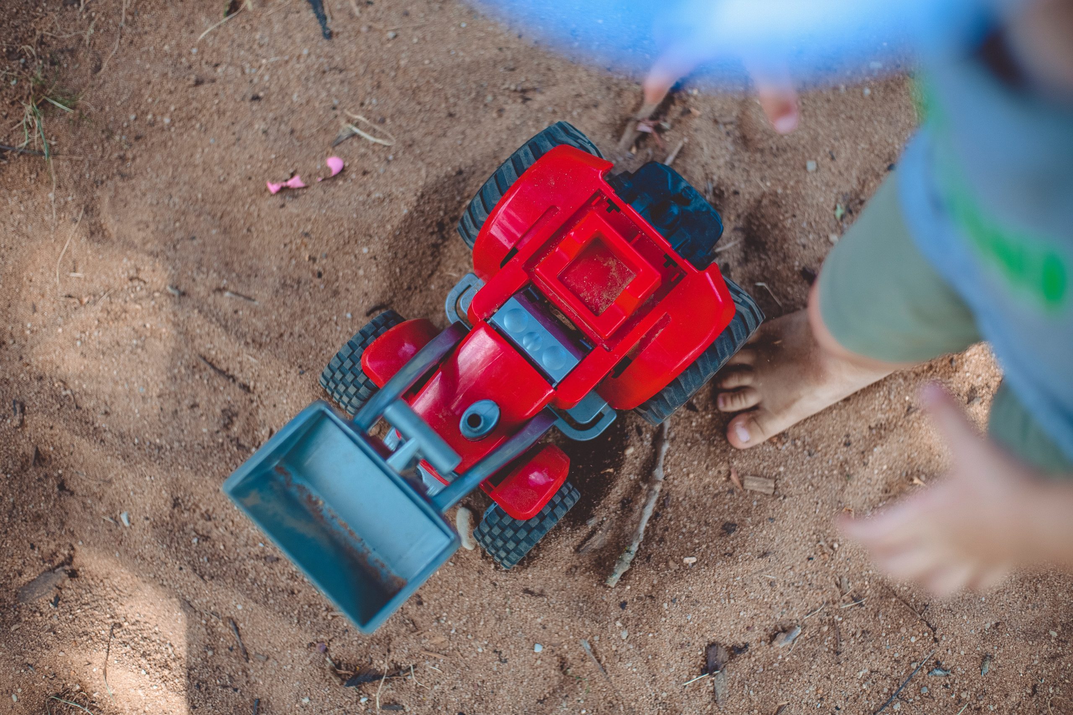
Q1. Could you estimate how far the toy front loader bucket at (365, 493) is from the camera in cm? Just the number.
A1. 43.2

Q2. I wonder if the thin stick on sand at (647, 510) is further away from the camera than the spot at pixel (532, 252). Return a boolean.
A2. true

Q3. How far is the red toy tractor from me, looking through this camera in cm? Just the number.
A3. 52.4

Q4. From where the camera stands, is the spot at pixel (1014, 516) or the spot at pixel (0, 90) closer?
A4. spot at pixel (1014, 516)

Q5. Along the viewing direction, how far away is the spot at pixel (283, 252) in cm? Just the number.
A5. 62.5

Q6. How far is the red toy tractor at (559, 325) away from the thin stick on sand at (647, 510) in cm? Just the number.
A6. 19.5

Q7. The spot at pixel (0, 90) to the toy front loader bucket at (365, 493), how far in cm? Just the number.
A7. 52.5

